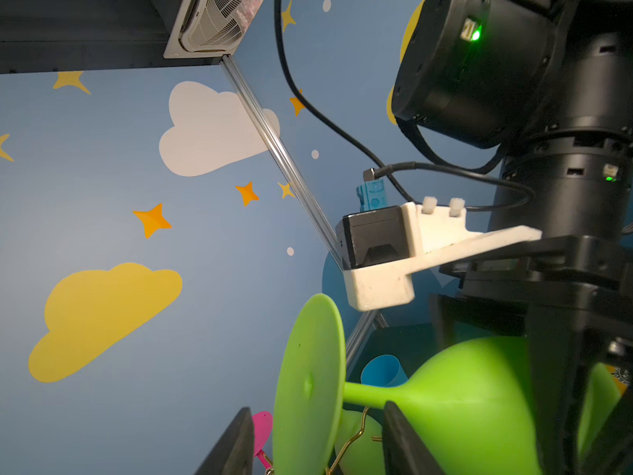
### Depth reading at the surface at (x=446, y=95)? In centimeters, please.
13.2 centimeters

### Depth to the surface at (x=145, y=136), please. In centimeters, please.
59.3 centimeters

### Estimate the camera's range to the surface at (x=307, y=64). In centimeters, please.
72.0 centimeters

### Not the pixel distance, the real one: how far is the surface at (x=255, y=68) from the surface at (x=145, y=136)? In centimeters, please.
36.9 centimeters

### Let me know the depth of the surface at (x=255, y=68). In centimeters, please.
79.6 centimeters

### Roughly how far is the surface at (x=431, y=89) from the surface at (x=446, y=95) in the actual scene? In centimeters, please.
0.8 centimeters

### Could you check if the surface at (x=159, y=247) is closer to the camera than 70 centimeters?
yep

